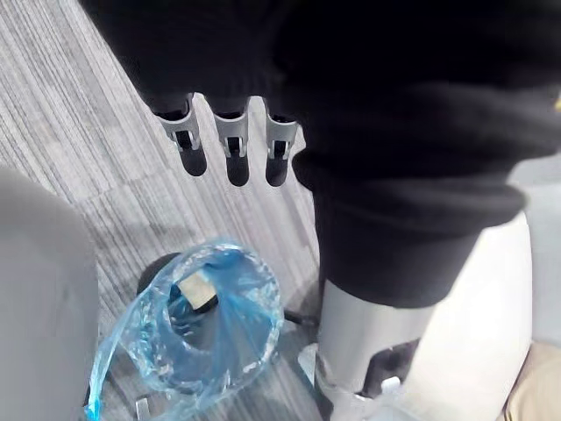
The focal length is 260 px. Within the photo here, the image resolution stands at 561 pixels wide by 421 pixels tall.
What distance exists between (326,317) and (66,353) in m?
0.14

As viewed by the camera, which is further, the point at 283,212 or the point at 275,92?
the point at 283,212

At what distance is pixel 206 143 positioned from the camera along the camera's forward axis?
0.67 meters

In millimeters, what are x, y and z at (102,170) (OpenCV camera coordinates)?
(-377, -98, 540)

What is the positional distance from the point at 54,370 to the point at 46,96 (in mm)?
583

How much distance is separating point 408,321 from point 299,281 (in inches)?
30.83

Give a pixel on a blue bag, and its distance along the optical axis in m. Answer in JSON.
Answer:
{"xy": [230, 338], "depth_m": 0.483}

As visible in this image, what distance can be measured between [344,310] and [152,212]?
61.4 cm

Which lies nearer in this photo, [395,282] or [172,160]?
[395,282]

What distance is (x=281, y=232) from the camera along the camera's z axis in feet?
2.60

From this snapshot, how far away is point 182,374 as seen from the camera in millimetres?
386

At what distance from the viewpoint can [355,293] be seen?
0.06 meters

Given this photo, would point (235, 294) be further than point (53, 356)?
Yes

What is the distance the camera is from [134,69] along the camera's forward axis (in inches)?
2.82

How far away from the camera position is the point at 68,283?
13.3 centimetres

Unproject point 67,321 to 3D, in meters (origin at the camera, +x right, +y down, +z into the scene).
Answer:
(-0.109, 0.050, 0.130)

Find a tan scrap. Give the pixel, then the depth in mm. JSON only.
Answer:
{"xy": [194, 288], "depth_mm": 568}

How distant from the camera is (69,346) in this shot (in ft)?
0.43

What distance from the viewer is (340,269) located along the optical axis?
6.3 centimetres
